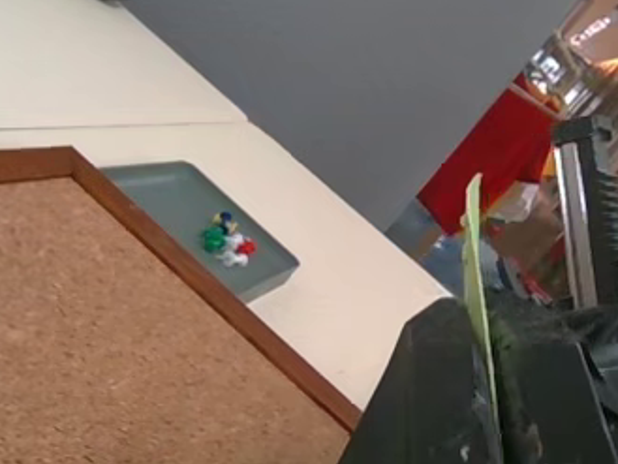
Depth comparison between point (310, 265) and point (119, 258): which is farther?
Point (310, 265).
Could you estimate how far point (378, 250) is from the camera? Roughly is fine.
580 millimeters.
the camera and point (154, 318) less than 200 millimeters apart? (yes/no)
No.
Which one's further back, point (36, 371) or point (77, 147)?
Point (77, 147).
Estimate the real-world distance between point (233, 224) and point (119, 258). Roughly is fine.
125 millimeters.
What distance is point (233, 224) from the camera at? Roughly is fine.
426 millimeters.
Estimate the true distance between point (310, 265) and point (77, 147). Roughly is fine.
154 millimeters.
